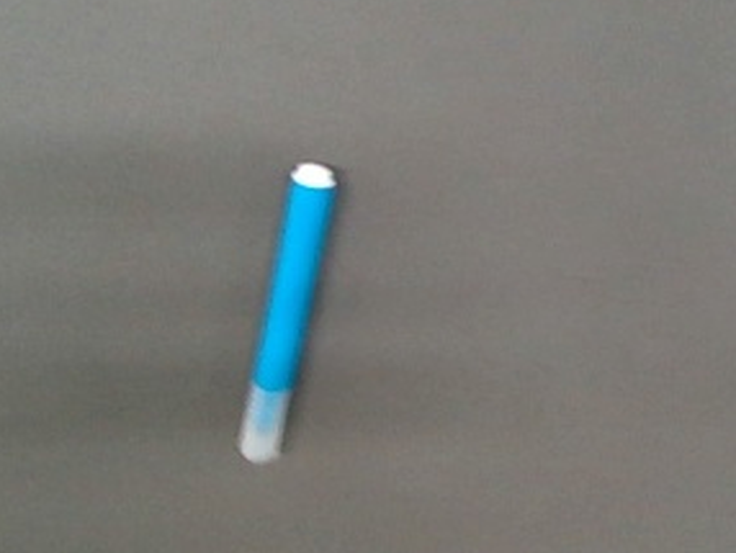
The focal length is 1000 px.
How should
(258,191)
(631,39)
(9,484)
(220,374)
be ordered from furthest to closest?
(9,484) > (220,374) > (258,191) > (631,39)

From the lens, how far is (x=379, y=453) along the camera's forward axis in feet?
1.441

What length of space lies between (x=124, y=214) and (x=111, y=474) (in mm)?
124

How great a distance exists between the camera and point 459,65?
0.377 meters

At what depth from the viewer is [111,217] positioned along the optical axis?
41.8 centimetres

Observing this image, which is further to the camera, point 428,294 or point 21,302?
point 21,302

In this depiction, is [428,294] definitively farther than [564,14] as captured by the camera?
Yes

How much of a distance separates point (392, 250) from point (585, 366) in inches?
3.71

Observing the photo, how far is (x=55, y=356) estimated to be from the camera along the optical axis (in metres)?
0.444

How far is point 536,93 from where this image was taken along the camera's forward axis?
0.376 metres

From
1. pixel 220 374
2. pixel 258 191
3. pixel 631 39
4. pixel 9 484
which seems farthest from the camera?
pixel 9 484

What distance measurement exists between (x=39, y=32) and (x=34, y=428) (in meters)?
0.173

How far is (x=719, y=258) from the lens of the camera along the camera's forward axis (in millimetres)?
387

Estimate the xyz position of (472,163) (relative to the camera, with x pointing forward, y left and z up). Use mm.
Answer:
(389, -41, 44)

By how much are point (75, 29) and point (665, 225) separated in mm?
237

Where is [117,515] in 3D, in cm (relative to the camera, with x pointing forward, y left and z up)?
(46.9, 11.5, -11.1)

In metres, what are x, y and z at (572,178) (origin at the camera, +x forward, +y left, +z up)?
(0.385, -0.080, 0.038)

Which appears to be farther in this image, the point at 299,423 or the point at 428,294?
the point at 299,423

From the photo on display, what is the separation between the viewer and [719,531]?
0.429 meters

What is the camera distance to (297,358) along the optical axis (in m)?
0.427

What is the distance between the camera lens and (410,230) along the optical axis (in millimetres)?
402

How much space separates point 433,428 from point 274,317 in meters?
0.085

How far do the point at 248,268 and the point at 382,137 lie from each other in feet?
0.259
